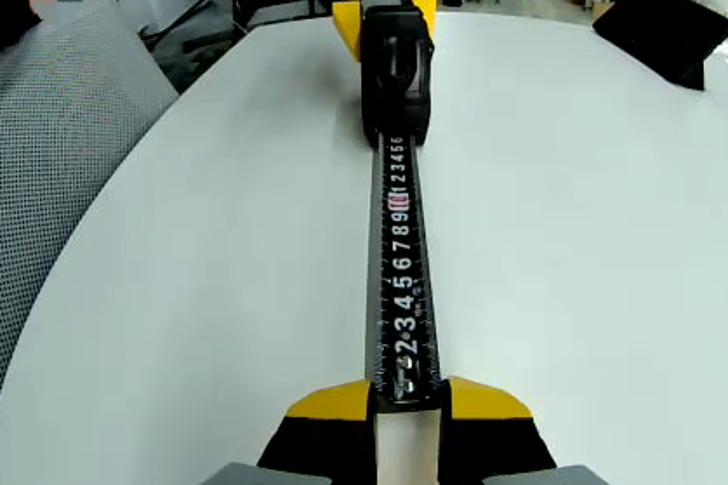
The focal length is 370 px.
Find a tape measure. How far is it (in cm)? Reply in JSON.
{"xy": [407, 355], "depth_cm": 12.3}
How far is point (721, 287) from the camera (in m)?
0.147
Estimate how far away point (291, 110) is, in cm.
30.5
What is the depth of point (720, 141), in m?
0.282
